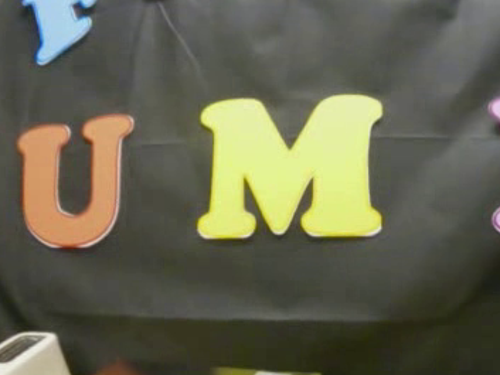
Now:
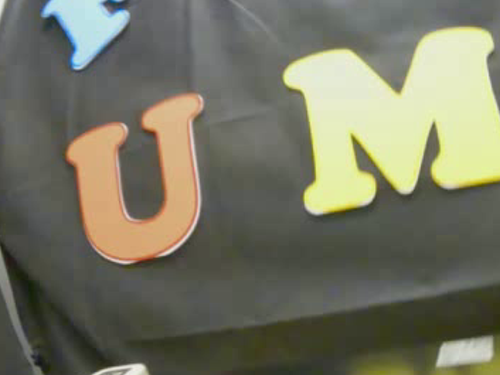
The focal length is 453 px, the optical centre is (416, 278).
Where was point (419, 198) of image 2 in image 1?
[289, 240]
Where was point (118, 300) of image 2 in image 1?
[41, 275]
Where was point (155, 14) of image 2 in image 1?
[112, 28]
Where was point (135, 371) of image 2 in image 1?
[48, 339]
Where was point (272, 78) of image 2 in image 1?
[192, 114]
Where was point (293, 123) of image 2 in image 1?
[200, 158]
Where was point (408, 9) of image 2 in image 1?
[318, 68]
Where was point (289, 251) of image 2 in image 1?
[181, 262]
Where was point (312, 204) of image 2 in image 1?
[203, 229]
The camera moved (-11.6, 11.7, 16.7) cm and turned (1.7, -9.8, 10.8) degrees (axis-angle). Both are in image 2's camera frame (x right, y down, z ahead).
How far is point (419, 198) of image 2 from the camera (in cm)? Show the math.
Same point in image 1: (289, 240)
Lens distortion: too large to triangulate
Depth ≈ 68.3 cm
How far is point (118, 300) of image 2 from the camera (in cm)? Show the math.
Same point in image 1: (41, 275)
Lens distortion: too large to triangulate
Depth ≈ 68.4 cm
